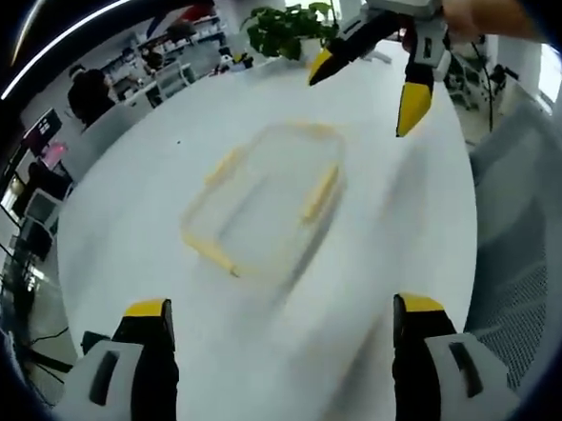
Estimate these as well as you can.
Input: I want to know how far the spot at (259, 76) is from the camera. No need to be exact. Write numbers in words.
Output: Sixty-three centimetres.
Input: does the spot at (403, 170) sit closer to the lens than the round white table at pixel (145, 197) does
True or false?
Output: True.
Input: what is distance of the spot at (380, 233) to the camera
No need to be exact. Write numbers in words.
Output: Twenty centimetres.
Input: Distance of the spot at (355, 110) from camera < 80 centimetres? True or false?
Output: True.
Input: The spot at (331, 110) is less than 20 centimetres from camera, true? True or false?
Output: False.
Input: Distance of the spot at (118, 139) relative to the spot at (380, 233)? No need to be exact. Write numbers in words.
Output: One hundred five centimetres.
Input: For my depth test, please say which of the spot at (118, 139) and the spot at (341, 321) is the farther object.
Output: The spot at (118, 139).
